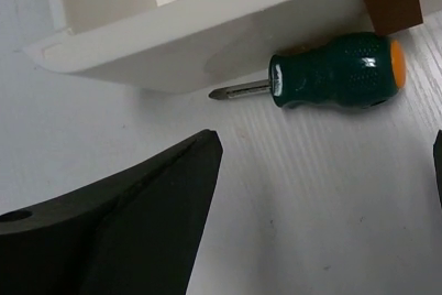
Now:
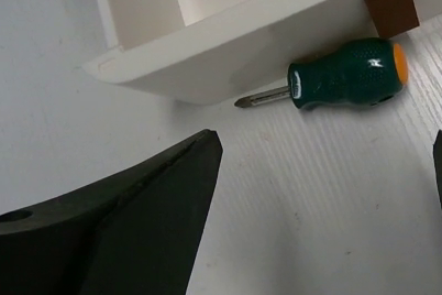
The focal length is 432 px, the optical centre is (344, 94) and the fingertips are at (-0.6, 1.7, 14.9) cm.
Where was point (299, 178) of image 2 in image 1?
[276, 181]
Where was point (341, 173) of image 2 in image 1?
[324, 177]
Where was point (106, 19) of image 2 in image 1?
out of view
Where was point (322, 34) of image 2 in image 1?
[310, 26]
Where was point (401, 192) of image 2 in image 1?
[392, 199]
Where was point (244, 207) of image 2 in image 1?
[215, 209]
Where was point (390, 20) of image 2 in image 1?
[390, 15]
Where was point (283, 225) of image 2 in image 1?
[256, 231]
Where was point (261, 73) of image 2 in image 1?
[239, 63]
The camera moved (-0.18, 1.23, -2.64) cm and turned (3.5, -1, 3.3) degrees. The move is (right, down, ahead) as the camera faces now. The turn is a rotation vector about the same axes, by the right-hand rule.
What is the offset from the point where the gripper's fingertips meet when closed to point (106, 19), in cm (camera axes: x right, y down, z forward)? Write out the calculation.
Match in image 1: out of view, so can't triangulate
Estimated depth ≈ 18.8 cm
Right of the camera = (x − centre x) × depth ÷ focal length = (106 − 344) × 18.8 ÷ 432 = -10.4 cm
Down from the camera = (y − centre y) × depth ÷ focal length = (19 − 94) × 18.8 ÷ 432 = -3.3 cm
Offset = (right, down, depth) − fingertips = (-10.4, -3.3, 18.8) − (-0.6, 1.7, 14.9) = (-9.8, -5.0, 3.9) cm
Would the fingertips close on that exact spot? no
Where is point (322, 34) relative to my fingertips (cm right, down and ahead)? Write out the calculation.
Match in image 1: (310, 26)
Lens distortion: small
With the camera's turn undone = (310, 26) rotated by (-3.5, 1, -3.3) degrees = (315, 55)
Parallax in y = 55 − 34 = 21 px
Pixels from centre = 55 − 94 = -39 px
Depth = (focal length × move down − pixels from centre × move ahead) ÷ parallax = (432 × 1.23 − (-39) × (-2.64)) ÷ 21 = (531.36 − 102.96) ÷ 21 = 428.4 ÷ 21 = 20.4 cm
Right of the camera = (x − centre x) × depth ÷ focal length = (322 − 344) × 20.4 ÷ 432 = -1.0 cm
Down from the camera = (y − centre y) × depth ÷ focal length = (34 − 94) × 20.4 ÷ 432 = -2.8 cm
Offset = (right, down, depth) − fingertips = (-1.0, -2.8, 20.4) − (-0.6, 1.7, 14.9) = (-0.4, -4.5, 5.5) cm
Would the fingertips close on that exact spot? no
